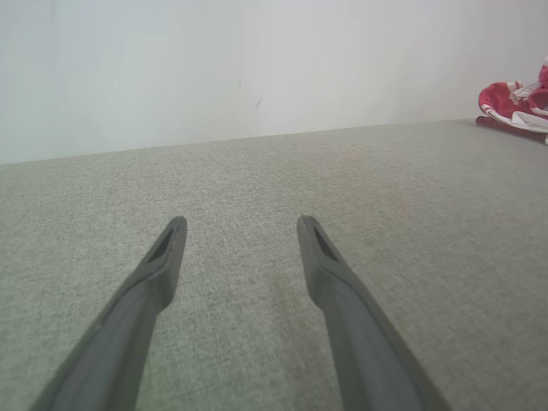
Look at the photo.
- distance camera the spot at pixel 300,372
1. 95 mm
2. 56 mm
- 1
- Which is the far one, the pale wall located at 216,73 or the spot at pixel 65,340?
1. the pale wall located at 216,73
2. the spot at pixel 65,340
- 1
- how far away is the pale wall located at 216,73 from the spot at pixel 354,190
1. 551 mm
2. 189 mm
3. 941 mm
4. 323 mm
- 4
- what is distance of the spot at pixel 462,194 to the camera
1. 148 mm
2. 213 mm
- 2
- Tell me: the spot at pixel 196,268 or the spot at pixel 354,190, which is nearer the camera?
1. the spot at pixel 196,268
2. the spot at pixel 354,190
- 1
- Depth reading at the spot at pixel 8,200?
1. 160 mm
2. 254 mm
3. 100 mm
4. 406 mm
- 1
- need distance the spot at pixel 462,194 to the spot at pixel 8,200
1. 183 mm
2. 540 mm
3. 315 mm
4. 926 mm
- 3
